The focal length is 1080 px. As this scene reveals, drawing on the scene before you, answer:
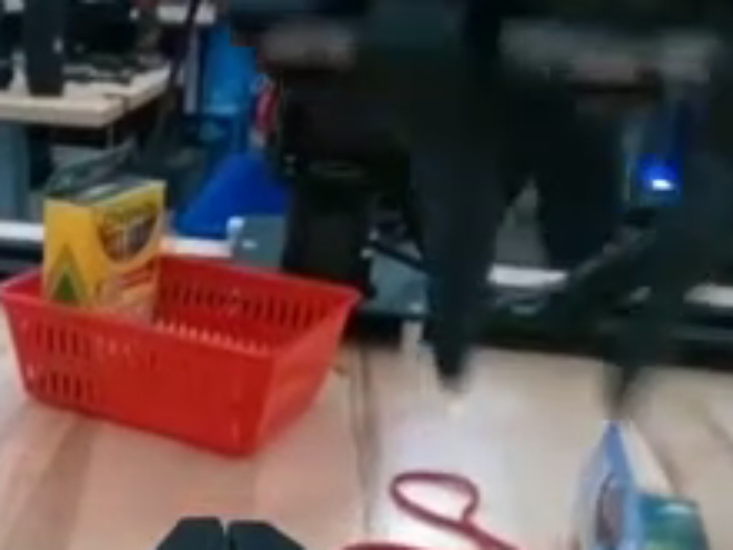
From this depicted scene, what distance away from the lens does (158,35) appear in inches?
99.38

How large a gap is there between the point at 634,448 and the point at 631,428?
29 mm

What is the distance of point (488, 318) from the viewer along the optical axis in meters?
0.676

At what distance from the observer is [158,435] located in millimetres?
502

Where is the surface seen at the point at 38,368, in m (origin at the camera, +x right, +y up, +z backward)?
(-0.161, -0.045, -0.511)

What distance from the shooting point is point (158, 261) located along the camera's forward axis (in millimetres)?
573

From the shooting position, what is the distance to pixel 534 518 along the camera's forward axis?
472mm

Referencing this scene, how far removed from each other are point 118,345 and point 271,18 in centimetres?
25.4

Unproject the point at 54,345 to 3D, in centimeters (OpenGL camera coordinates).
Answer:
(-14.9, -3.3, -50.0)

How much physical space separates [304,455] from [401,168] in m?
0.218

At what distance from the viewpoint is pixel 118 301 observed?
540 mm

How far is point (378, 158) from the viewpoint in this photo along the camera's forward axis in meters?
0.652

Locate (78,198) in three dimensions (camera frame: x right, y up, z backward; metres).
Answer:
(-0.139, 0.038, -0.513)

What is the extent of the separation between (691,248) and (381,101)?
0.249 ft

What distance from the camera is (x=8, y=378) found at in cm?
54.4

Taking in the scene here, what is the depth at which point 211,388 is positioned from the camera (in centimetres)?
47.9
